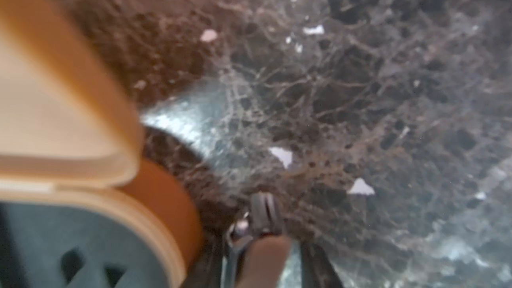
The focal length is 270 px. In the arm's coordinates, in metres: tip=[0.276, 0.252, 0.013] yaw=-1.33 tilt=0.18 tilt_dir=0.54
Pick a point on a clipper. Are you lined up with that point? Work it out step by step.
Clipper: pixel (255, 275)
Going straight down, the gripper lands at: (261, 259)
Gap right in the image ≈ -0.001 m
Gap up in the image ≈ 0.006 m, after correcting for the viewing angle (in raw pixels, the point is below the landing spot)
Image right, in the arm's axes = (cos(yaw), sin(yaw)) = (cos(-1.33), sin(-1.33)) = (0.238, -0.971)
Image up, in the arm's axes = (-sin(yaw), cos(yaw)) = (0.971, 0.238)
Move = gap right × image right + gap up × image up = -0.001 × (0.238, -0.971) + 0.006 × (0.971, 0.238) = (0.006, 0.002) m
Target = tip + move = (0.276, 0.252) + (0.006, 0.002) = (0.282, 0.254) m
Distance to move = √(0.006² + 0.002²) = 0.006 m
Lined up (within 0.02 m)? 0.006 < 0.02, so yes
